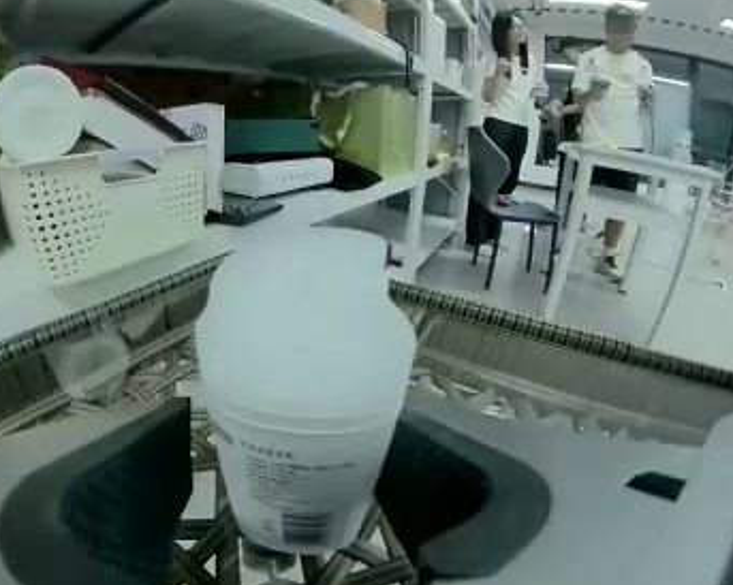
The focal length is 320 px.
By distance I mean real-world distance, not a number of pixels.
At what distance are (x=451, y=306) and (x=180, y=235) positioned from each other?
33.2cm

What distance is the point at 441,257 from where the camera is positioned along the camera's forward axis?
205.8cm

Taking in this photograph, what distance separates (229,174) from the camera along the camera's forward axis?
595 millimetres

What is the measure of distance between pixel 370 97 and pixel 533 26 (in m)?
5.447

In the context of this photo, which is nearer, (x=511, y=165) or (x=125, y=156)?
(x=125, y=156)

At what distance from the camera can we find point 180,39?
524mm

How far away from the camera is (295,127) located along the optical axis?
0.633m

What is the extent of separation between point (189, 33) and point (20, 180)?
1.878ft

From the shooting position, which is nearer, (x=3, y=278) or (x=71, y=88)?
(x=71, y=88)

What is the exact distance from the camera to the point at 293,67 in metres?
0.982

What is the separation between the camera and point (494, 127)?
183.1 cm

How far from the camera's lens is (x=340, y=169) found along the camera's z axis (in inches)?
34.70

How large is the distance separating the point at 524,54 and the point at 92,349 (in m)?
2.425

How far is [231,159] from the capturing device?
603mm

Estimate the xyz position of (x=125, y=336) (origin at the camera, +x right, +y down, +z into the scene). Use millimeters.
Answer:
(-153, 34, 173)

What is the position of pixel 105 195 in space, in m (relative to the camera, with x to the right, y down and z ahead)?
(-0.261, -0.093, 0.248)

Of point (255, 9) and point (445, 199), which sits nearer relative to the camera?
point (255, 9)
